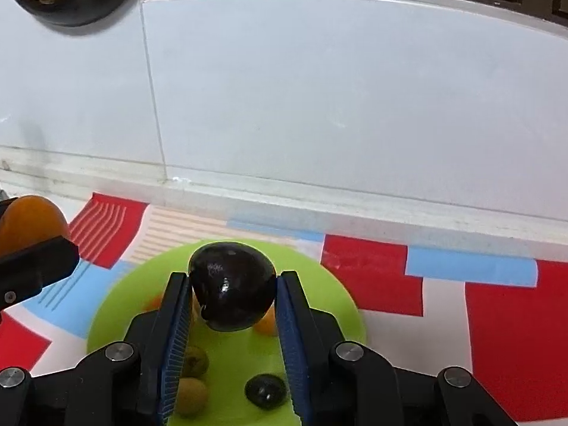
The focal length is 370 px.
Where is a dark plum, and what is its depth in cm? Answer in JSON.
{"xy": [232, 294], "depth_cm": 10.9}
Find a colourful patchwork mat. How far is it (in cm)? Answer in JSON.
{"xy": [525, 310], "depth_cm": 25.4}
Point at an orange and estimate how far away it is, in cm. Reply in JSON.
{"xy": [30, 229], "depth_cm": 14.2}
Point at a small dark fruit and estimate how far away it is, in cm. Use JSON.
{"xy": [265, 390], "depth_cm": 21.6}
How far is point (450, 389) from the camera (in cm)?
5.9
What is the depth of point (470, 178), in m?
0.296
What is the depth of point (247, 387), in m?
0.224
